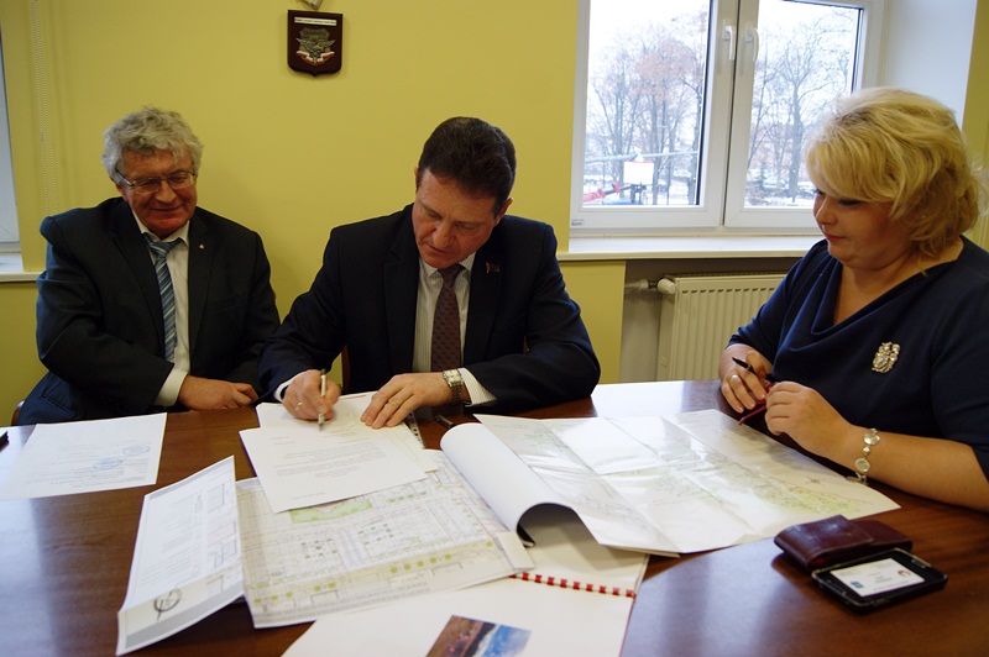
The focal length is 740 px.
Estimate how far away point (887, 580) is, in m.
0.792
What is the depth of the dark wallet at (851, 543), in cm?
86.4
